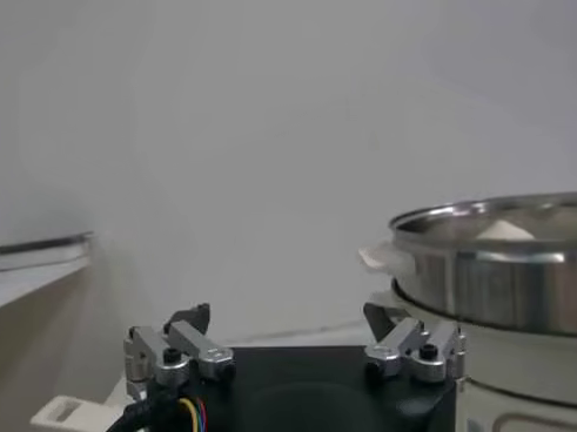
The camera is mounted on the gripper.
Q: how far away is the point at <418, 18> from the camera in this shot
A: 67.5 cm
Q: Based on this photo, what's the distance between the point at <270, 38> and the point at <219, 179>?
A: 25.8 cm
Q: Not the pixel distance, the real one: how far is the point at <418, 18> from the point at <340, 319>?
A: 55.5 cm
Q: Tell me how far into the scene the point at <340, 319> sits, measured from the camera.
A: 73.8 cm
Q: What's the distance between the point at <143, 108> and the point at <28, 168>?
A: 23.2 cm
